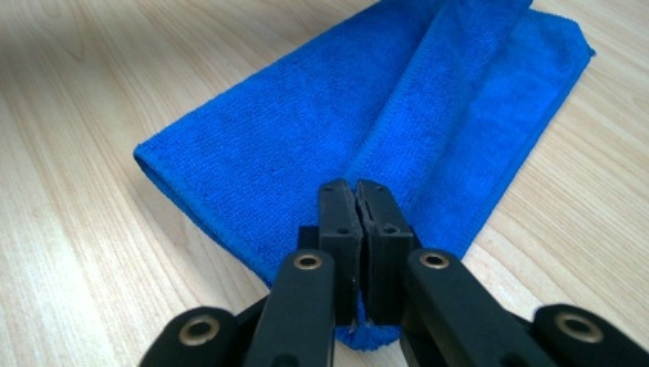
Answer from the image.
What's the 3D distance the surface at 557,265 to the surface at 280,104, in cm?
16.0 cm
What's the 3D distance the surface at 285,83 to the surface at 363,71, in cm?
5.1 cm
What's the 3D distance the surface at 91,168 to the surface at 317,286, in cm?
15.3 cm
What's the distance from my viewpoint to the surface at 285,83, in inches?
7.3 in
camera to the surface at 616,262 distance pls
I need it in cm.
16.3 cm
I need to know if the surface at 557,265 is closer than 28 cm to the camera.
yes
